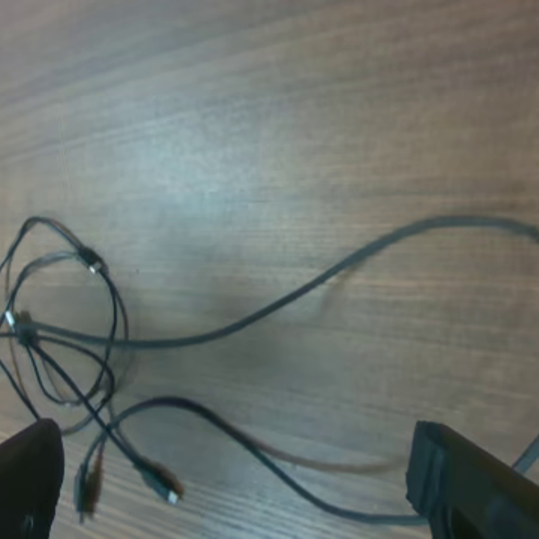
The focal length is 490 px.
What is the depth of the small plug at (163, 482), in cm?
33.9
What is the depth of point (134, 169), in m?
0.33
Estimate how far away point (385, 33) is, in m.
0.24
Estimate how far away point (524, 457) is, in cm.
21.6
